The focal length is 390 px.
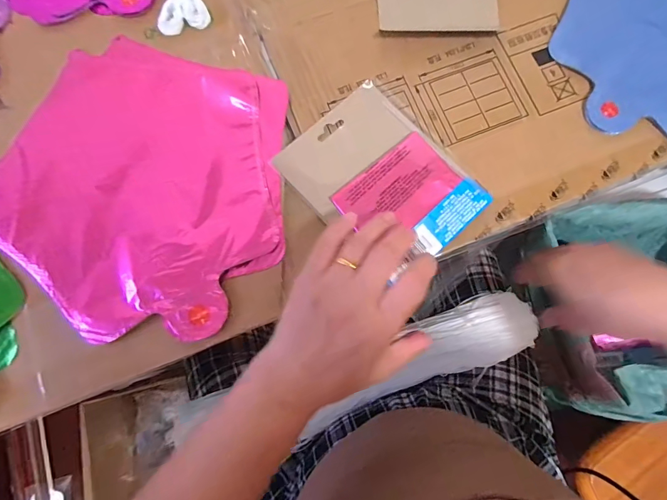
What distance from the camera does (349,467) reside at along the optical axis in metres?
0.383

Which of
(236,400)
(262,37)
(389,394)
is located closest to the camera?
(236,400)

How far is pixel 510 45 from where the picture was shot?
0.342m

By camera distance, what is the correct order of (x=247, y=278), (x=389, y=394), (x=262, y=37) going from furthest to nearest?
(x=389, y=394) > (x=262, y=37) > (x=247, y=278)

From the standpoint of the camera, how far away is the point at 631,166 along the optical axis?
31.8cm

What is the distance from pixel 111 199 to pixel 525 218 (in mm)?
342

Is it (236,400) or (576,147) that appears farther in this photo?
(576,147)

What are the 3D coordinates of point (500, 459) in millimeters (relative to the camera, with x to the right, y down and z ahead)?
(162, 200, 372)

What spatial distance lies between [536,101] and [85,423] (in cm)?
85.5

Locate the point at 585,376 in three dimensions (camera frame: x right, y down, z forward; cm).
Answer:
(34.1, 17.1, 50.8)

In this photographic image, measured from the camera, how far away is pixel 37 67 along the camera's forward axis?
0.367m

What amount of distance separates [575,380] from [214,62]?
0.593m

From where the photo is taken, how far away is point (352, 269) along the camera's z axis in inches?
10.08

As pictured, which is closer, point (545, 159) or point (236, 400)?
point (236, 400)

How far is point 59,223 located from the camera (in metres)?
0.328

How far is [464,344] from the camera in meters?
0.472

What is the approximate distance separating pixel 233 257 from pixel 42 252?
150mm

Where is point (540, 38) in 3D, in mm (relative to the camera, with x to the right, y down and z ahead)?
(194, -197, 341)

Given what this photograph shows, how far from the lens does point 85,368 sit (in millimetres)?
310

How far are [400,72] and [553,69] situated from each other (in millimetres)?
141

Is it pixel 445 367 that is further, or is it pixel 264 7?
pixel 445 367

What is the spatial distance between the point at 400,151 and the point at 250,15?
19.6cm

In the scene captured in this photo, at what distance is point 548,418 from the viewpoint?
1.571 feet
